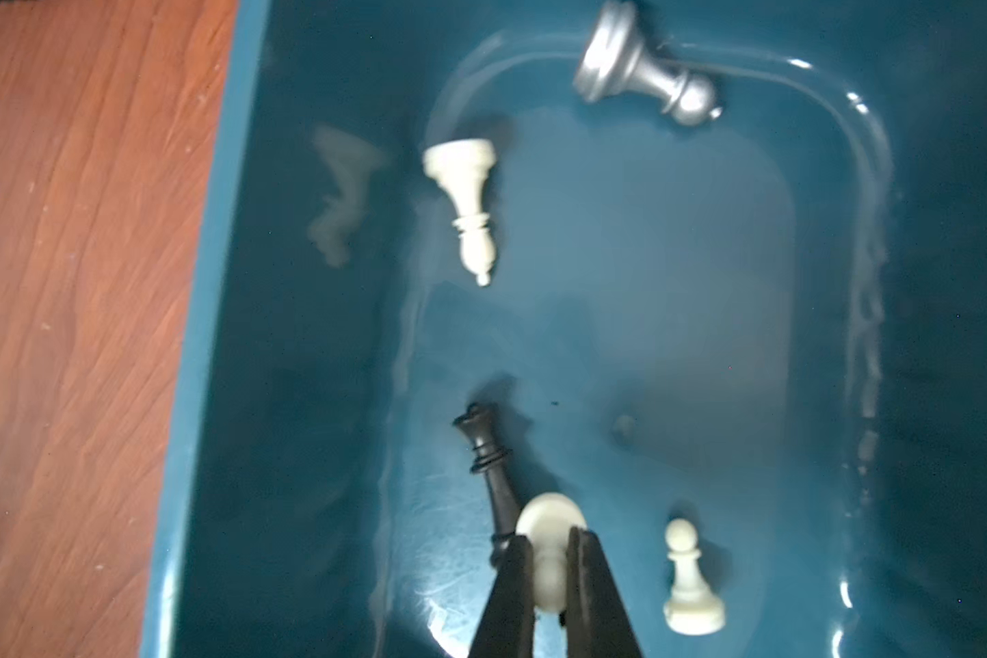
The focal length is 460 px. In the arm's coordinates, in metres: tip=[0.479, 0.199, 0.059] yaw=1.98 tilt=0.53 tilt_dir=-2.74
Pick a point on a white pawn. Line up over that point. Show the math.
White pawn: pixel (695, 608)
Spot straight below the gripper: (563, 496)
Gap right in the picture ≈ 0.036 m
Gap up in the picture ≈ -0.025 m
Picture right, in the arm's axes = (cos(yaw), sin(yaw)) = (cos(1.98), sin(1.98)) = (-0.398, 0.917)
Picture up, in the arm's axes = (-sin(yaw), cos(yaw)) = (-0.917, -0.398)
Move = gap right × picture right + gap up × picture up = 0.036 × (-0.398, 0.917) + (-0.025) × (-0.917, -0.398) = (0.009, 0.043) m
New position = tip + move = (0.479, 0.199) + (0.009, 0.043) = (0.488, 0.242) m
Length of the move = √(0.009² + 0.043²) = 0.044 m
Lined up before the move (within 0.02 m)? 0.044 ≥ 0.02, so no
